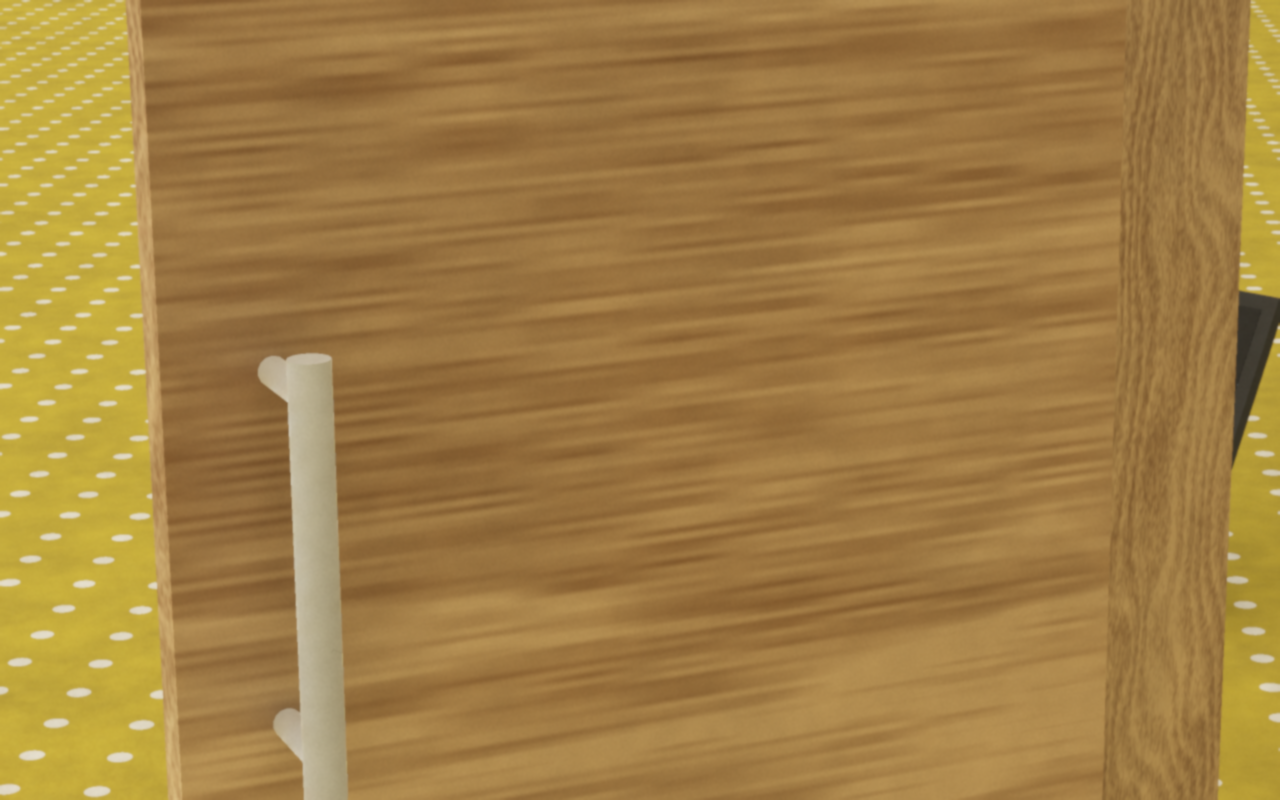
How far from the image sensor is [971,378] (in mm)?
855

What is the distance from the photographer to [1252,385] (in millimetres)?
1760

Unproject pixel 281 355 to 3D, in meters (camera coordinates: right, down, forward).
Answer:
(-0.090, -0.011, 0.770)

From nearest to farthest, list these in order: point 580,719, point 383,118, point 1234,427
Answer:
point 383,118, point 580,719, point 1234,427

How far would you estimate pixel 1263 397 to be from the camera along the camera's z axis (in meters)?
2.259

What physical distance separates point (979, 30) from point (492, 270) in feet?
0.498

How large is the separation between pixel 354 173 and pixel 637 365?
0.096 metres

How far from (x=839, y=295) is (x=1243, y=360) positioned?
3.214 ft

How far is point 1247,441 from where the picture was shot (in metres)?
2.145

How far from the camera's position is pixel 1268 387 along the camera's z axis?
2286 millimetres

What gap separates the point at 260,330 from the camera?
0.766m

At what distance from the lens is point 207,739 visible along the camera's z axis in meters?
0.786

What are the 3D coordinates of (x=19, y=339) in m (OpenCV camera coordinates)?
(-0.499, -0.049, 2.471)

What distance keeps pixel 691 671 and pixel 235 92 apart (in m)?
0.208

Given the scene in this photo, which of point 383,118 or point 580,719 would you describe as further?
point 580,719

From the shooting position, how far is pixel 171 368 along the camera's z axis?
2.490ft

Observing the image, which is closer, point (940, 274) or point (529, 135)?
point (529, 135)

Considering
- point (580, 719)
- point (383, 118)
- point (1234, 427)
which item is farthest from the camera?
point (1234, 427)

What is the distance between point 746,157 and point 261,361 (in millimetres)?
141

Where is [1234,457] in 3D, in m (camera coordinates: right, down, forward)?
(0.341, 0.033, 1.761)

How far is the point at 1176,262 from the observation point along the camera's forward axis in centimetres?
94.7

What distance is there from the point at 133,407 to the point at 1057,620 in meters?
1.464
